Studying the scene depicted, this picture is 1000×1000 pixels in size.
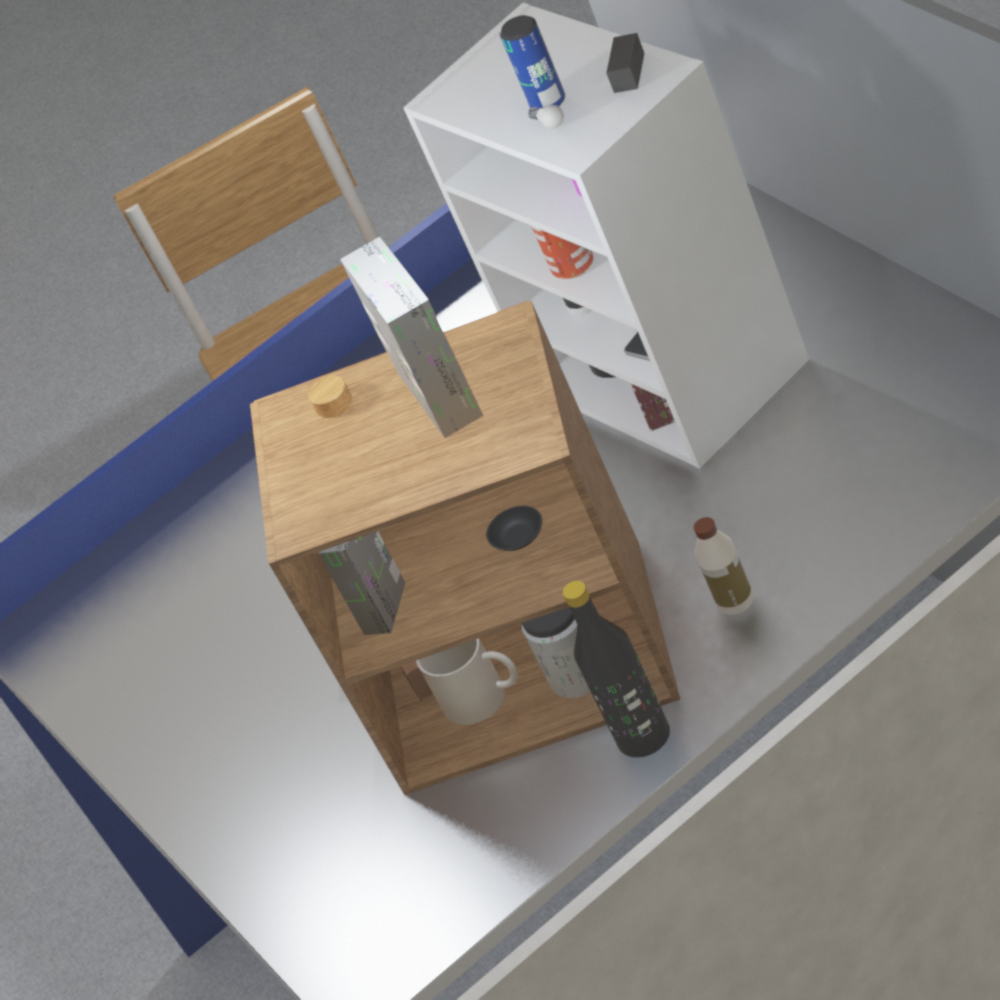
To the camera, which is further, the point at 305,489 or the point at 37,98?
the point at 37,98

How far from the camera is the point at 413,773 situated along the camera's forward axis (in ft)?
12.170

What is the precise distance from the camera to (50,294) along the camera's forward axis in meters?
6.384

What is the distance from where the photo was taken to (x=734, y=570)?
3.677m

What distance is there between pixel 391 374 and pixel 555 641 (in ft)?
1.383

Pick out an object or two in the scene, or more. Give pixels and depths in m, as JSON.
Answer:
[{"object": "block", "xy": [625, 63], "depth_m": 3.650}, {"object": "bulb", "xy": [547, 115], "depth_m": 3.644}]

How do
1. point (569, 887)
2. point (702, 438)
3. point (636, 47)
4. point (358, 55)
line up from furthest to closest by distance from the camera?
point (358, 55) > point (569, 887) > point (702, 438) > point (636, 47)

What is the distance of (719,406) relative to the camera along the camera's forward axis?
12.900 ft

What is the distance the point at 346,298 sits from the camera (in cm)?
436.7

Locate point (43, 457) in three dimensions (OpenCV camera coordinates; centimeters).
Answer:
(-101.0, -9.4, 595.5)

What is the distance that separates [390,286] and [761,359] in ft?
2.651

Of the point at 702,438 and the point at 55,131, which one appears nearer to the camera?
the point at 702,438

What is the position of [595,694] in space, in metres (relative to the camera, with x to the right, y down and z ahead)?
(0.125, 0.255, 3.531)

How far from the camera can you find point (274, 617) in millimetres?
4038

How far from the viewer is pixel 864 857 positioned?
11.179 feet

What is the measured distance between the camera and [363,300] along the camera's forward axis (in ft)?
11.269

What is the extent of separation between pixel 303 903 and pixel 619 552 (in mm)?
643

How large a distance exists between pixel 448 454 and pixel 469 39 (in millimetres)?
3299
